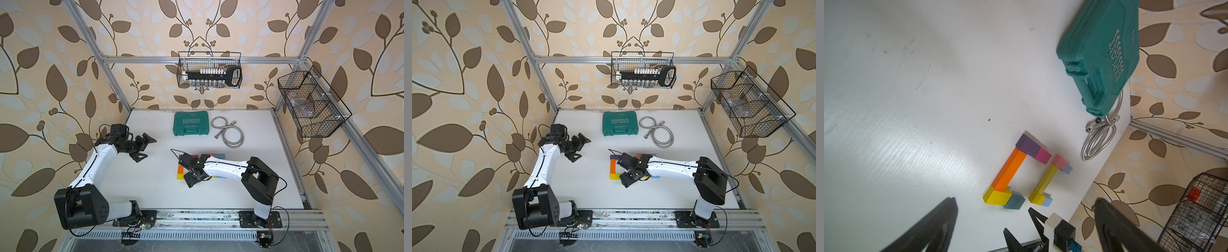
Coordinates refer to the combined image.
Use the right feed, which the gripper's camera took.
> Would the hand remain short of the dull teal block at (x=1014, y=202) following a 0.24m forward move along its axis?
No.
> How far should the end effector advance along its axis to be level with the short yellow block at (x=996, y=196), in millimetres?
133mm.
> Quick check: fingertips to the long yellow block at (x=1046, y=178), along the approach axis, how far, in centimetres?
Looks like 22.8cm.
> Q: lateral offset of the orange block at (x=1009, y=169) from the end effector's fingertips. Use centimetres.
3.3cm left, more or less.
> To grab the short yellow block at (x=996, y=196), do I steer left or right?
left
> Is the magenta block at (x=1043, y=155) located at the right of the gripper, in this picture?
Yes.
